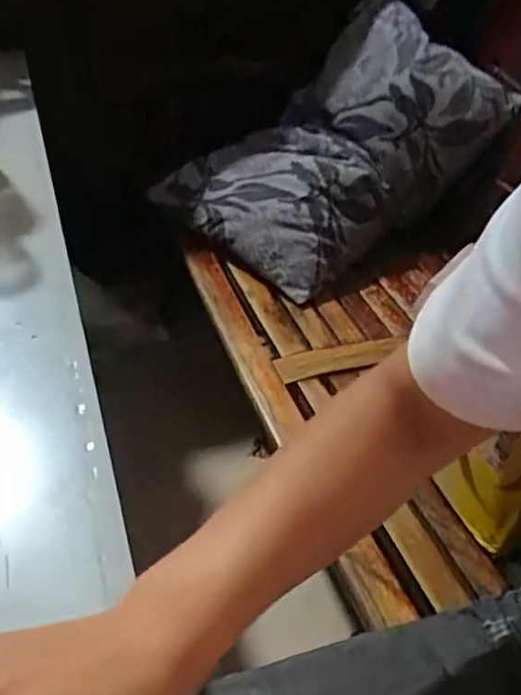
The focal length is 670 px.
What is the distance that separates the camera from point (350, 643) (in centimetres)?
48.5

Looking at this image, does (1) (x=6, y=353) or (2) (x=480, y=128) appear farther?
(2) (x=480, y=128)

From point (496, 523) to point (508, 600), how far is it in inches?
6.16

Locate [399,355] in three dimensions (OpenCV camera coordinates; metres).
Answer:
(0.082, 0.004, 0.388)

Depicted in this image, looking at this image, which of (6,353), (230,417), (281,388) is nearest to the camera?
(6,353)

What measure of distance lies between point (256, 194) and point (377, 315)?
0.261 meters

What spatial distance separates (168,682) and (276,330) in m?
0.663

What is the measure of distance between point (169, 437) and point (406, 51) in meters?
0.757

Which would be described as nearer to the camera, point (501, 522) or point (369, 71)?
point (501, 522)

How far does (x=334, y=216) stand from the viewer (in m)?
1.008

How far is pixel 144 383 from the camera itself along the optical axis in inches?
47.21

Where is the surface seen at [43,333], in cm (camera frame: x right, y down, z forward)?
(-16.7, -1.1, 51.9)

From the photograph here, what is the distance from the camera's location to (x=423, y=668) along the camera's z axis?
439mm

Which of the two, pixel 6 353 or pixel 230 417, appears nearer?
pixel 6 353

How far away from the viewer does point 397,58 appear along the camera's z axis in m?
1.050

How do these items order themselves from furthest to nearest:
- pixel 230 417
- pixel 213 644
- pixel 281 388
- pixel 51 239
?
pixel 230 417 → pixel 281 388 → pixel 51 239 → pixel 213 644

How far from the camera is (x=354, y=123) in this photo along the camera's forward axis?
1.069m

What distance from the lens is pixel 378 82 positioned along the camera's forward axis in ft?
3.478

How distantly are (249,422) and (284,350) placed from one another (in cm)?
36.8

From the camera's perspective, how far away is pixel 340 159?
1047mm

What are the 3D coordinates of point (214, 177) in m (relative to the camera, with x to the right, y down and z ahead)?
(-0.074, -0.272, 1.069)

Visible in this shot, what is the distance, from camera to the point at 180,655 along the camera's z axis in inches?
11.22

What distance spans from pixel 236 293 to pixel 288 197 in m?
0.169
